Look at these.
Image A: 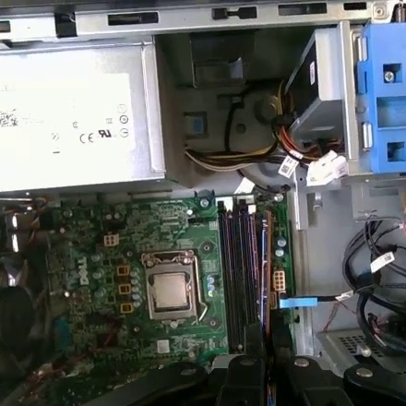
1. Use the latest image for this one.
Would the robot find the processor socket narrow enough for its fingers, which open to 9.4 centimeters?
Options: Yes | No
Yes
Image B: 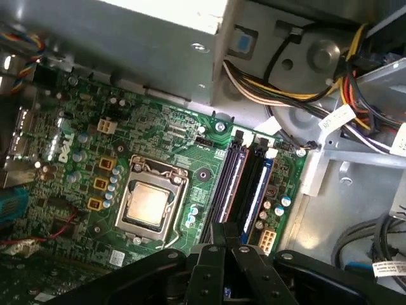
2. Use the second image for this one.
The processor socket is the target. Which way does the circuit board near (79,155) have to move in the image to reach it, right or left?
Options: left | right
right
